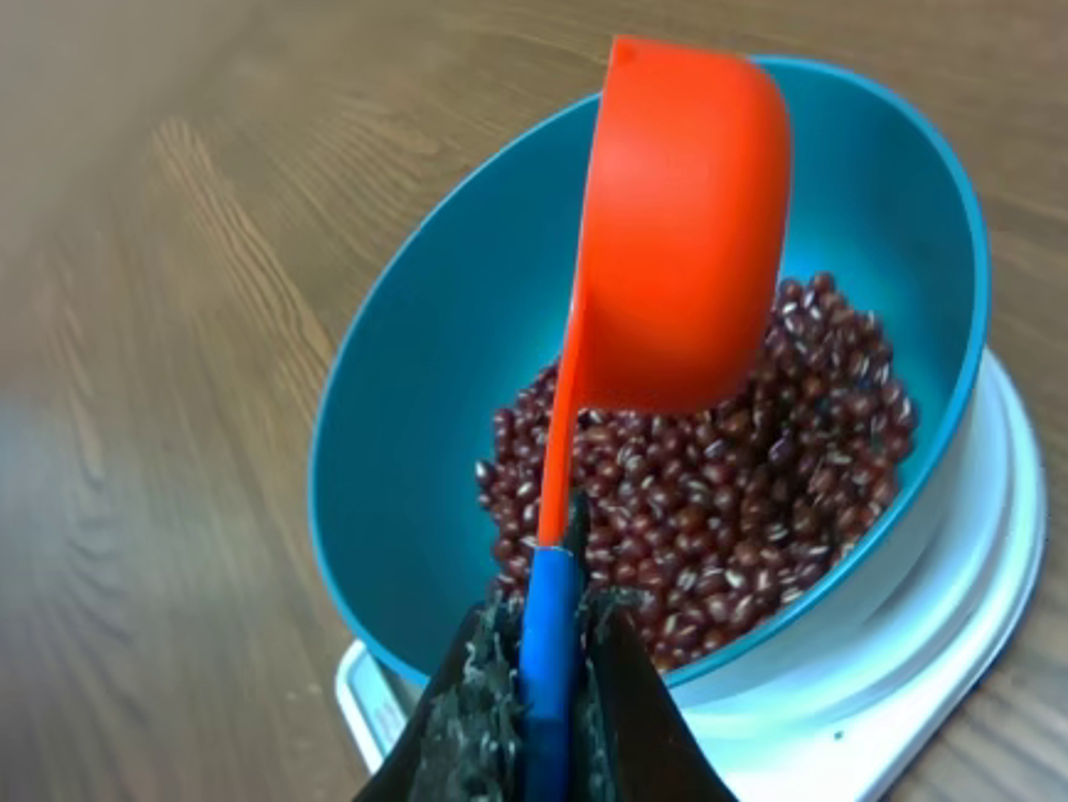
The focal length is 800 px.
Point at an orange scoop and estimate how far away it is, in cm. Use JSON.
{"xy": [690, 158], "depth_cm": 11.2}
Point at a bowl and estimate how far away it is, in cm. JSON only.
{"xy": [456, 333], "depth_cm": 25.1}
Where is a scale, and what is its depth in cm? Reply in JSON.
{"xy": [832, 749], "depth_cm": 18.3}
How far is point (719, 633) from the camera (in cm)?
18.4
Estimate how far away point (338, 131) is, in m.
0.576
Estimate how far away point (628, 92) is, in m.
0.115
